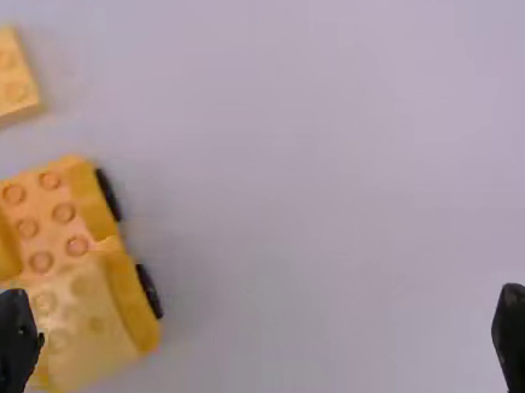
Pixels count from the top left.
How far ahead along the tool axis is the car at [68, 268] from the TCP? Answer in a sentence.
Along where the gripper points, the separation between its tips and the car at [68, 268] is 3.2 inches.
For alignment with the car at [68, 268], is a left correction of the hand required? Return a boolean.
True
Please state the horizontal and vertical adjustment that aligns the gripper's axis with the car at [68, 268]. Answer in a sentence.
The gripper should go 3.2 inches to the left and 2.3 inches down.
